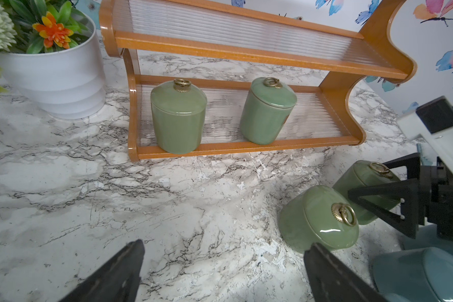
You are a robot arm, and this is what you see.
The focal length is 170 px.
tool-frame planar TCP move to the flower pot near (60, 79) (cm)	21 to the left / 7 up
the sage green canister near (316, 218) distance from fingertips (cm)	16
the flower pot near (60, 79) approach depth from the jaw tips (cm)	18
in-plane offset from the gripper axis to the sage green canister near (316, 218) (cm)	11 to the right / 7 down
